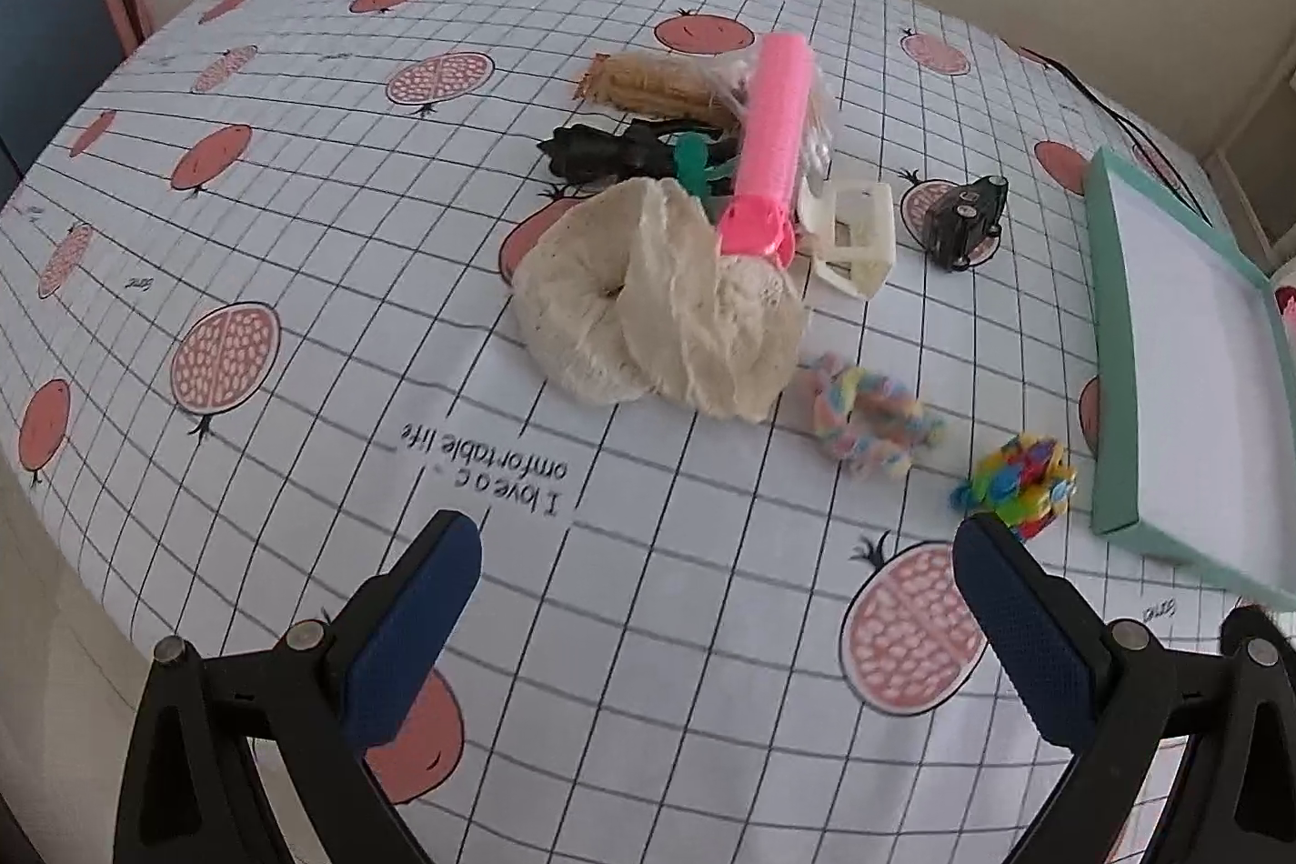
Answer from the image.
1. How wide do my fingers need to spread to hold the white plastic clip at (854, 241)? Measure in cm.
4.3 centimeters wide.
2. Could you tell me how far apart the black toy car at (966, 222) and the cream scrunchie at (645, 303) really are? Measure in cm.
About 16.5 centimeters apart.
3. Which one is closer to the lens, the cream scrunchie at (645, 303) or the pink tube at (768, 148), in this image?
The cream scrunchie is the nearer one.
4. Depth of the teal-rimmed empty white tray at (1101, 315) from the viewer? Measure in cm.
Depth: 26.8 centimeters.
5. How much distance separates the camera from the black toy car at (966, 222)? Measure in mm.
Around 244 millimeters.
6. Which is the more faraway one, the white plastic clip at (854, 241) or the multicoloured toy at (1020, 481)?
I think the white plastic clip.
